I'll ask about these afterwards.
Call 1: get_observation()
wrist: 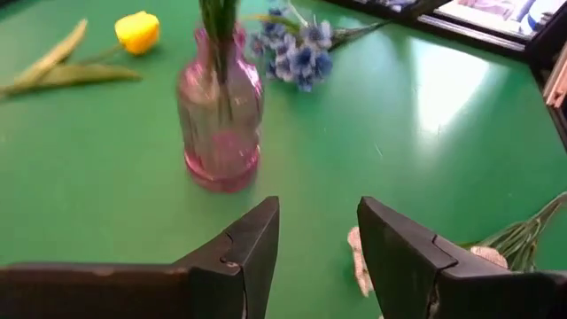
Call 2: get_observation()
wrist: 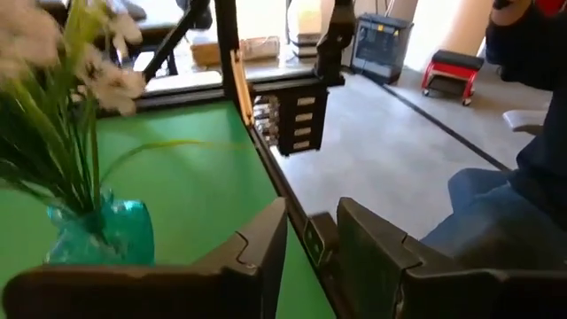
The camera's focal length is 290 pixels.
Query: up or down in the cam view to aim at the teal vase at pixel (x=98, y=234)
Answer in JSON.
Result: {"estimate": "down"}
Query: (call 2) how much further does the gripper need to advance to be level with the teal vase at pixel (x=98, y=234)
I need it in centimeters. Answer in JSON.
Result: {"estimate_cm": 9.6}
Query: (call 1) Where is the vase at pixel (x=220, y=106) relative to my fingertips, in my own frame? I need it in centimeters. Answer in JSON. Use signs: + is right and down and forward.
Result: {"right_cm": -5.4, "down_cm": -2.6, "forward_cm": 9.5}
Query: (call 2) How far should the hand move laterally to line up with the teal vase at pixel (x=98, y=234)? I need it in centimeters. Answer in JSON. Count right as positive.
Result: {"right_cm": -15.9}
